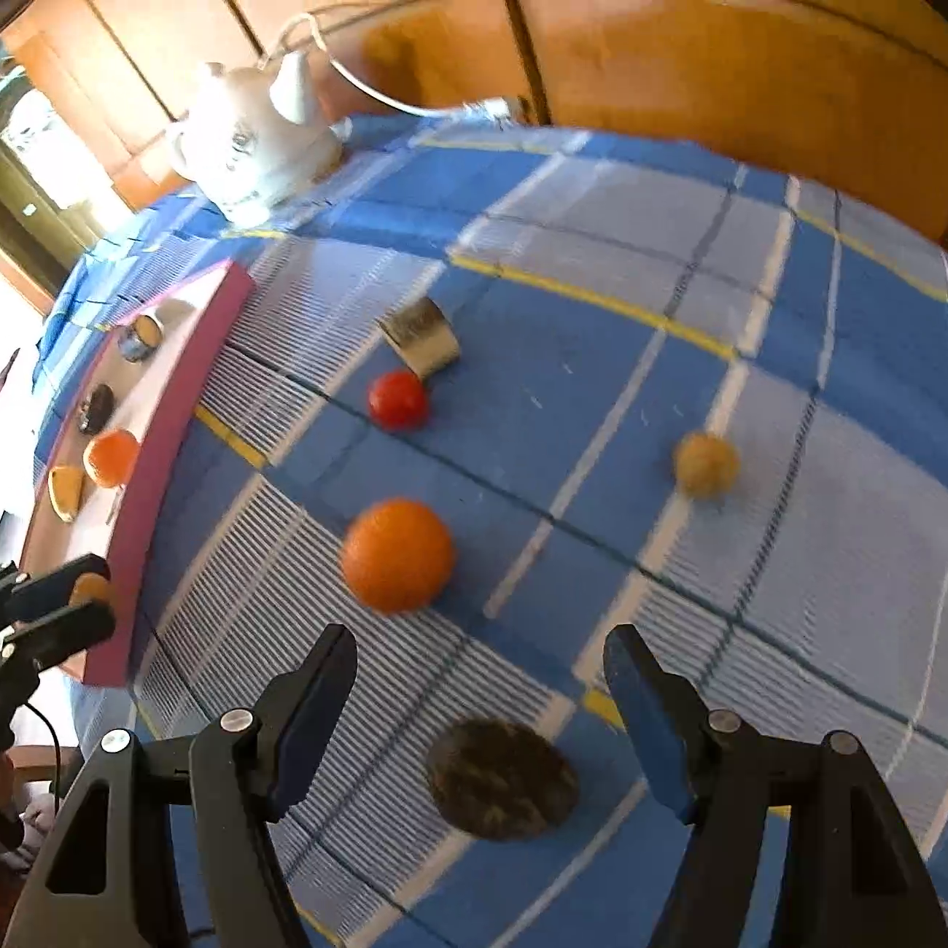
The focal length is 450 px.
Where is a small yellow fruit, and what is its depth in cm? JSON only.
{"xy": [706, 464], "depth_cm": 13.9}
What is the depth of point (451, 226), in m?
0.245
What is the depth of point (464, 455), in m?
0.182
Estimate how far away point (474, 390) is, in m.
0.193
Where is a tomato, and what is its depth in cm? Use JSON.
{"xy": [398, 399], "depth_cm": 17.8}
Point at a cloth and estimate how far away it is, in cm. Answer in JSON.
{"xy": [501, 462], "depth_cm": 17.7}
